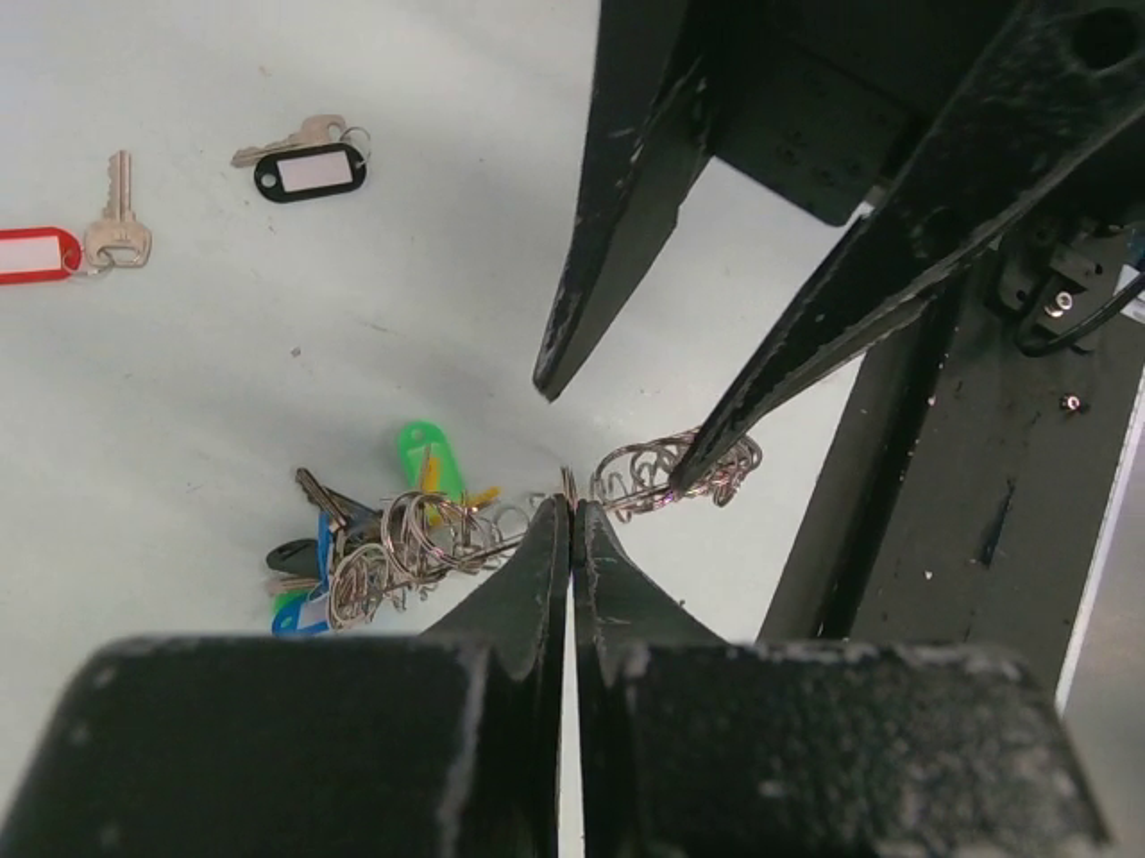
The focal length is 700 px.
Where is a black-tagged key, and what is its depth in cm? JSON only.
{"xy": [319, 170], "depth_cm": 31.4}
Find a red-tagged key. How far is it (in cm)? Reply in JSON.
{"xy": [42, 254], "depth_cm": 28.5}
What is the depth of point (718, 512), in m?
0.337
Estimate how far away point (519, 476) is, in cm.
31.8
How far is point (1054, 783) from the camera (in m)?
0.031
